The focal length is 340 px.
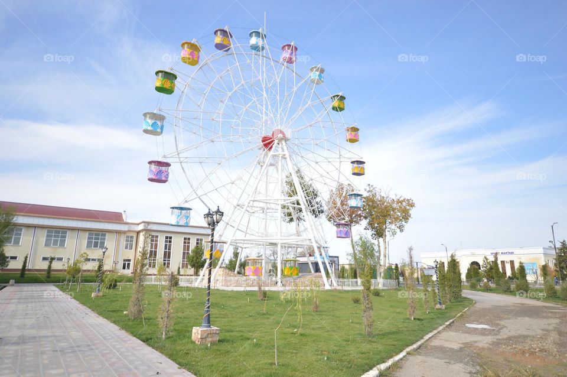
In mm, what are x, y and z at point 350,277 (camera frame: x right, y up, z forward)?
(7325, -9713, 36938)

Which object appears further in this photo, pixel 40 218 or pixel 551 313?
pixel 40 218

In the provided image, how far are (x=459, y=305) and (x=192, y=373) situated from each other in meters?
20.0

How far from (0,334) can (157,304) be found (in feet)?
24.3

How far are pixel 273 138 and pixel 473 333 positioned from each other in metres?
19.3

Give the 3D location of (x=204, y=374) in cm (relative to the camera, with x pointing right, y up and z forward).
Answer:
(-146, -343, 623)

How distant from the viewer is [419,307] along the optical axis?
61.9ft

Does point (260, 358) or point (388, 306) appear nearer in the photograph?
point (260, 358)

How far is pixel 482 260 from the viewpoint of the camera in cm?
7006

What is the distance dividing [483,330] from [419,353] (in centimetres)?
557

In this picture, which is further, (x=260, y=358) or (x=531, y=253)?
(x=531, y=253)

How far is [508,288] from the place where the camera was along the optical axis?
3588 cm

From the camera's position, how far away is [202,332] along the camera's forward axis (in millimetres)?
8500

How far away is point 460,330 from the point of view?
1227 centimetres

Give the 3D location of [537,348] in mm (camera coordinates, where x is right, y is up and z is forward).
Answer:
(6993, -4410, 9297)

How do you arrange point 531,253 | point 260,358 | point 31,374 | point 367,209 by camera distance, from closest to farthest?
1. point 31,374
2. point 260,358
3. point 367,209
4. point 531,253

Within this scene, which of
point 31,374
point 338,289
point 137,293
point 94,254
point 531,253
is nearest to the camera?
point 31,374

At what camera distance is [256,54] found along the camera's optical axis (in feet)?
82.2

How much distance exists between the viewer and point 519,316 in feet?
54.2

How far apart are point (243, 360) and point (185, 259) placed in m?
51.1

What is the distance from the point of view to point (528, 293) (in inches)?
1271

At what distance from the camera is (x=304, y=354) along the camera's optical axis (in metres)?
7.75

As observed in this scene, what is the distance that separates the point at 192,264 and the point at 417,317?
35.5 metres
